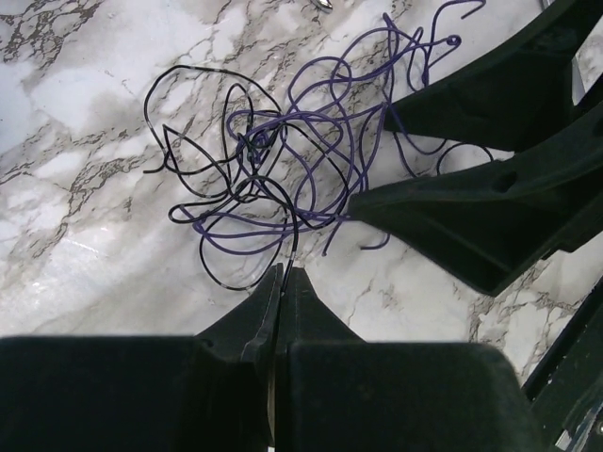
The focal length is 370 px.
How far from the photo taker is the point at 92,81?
18.2cm

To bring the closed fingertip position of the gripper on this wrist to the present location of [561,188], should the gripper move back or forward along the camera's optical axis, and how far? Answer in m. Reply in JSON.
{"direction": "back", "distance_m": 0.029}

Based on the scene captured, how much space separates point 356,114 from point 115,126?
14.1 centimetres

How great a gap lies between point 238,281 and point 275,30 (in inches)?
5.84

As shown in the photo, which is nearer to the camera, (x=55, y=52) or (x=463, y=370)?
(x=463, y=370)

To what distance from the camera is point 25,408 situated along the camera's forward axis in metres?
0.030

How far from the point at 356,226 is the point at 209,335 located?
168mm

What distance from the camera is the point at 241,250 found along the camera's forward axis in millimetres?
209

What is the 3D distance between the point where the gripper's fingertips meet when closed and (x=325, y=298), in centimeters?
8.5

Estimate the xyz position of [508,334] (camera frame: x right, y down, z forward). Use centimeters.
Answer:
(15.9, 8.1, 28.5)

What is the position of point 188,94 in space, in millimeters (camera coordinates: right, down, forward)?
(-62, -74, 199)

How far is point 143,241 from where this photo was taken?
19.1cm

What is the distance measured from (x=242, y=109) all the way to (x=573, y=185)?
0.162 metres

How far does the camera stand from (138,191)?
0.190 m

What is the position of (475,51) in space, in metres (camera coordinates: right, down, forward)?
(0.128, -0.134, 0.273)

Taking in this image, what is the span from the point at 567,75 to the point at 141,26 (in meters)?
0.213

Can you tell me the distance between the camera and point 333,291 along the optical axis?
23.0 cm

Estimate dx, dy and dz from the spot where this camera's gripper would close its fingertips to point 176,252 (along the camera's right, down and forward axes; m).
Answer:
(-0.062, -0.007, 0.047)

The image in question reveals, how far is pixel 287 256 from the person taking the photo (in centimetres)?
21.9

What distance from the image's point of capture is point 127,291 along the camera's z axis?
0.188m

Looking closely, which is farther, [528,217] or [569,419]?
[569,419]

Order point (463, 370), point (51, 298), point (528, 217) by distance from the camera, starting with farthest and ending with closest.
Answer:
point (51, 298) > point (528, 217) > point (463, 370)

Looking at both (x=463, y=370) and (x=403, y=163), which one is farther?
(x=403, y=163)

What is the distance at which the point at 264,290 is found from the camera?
4.43 inches

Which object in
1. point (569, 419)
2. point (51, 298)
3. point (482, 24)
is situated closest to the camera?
point (51, 298)

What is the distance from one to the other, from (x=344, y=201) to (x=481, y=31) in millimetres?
176

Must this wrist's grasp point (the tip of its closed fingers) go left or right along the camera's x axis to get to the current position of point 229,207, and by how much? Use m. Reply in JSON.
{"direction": "left", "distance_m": 0.035}
